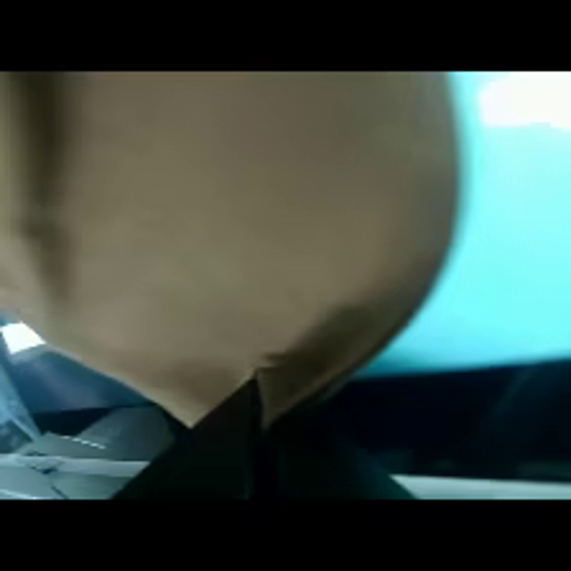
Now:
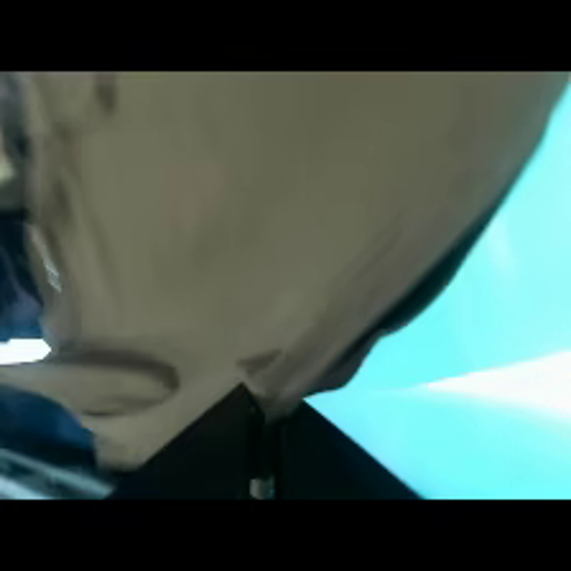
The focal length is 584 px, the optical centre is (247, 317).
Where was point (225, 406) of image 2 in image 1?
on the gripper
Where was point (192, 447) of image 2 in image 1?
on the gripper
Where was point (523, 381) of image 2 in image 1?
out of view
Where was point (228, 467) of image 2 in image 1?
on the gripper
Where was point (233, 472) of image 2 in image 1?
on the gripper
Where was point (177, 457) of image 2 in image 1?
on the gripper
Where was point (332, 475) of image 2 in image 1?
on the gripper
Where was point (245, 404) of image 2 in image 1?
on the gripper
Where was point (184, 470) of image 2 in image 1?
on the gripper
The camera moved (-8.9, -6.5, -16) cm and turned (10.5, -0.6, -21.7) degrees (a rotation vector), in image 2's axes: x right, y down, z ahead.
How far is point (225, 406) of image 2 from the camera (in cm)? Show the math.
Same point in image 1: it moves with the camera, so can't triangulate
Depth ≈ 14.3 cm
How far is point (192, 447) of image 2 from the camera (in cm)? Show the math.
Same point in image 1: it moves with the camera, so can't triangulate
Depth ≈ 11.8 cm
